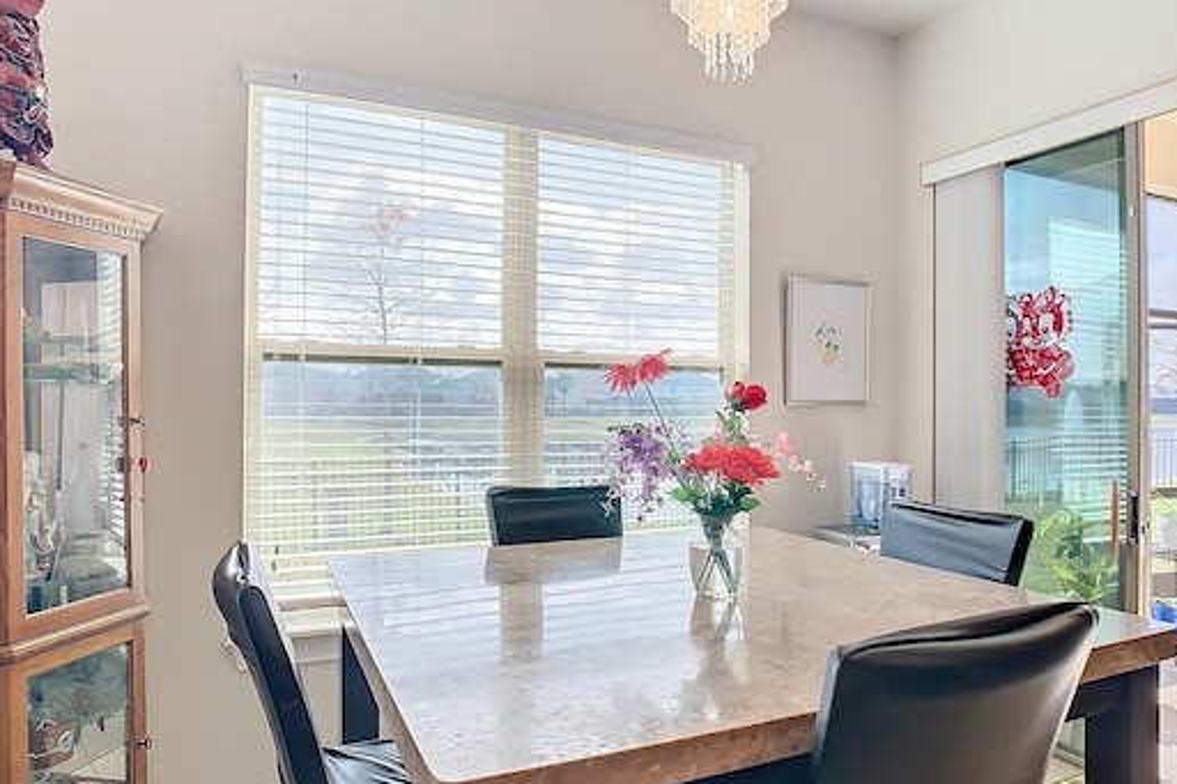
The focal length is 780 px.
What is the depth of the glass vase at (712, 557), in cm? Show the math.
Endpoints: (718, 515), (713, 599)
True size ~ 17.7 cm
Size in the image = sqrt((718 - 713)**2 + (599 - 515)**2) = 84 px
Distance from the camera = focal length * true size / size in the image = 780 * 17.7 / 84 = 164.4 cm
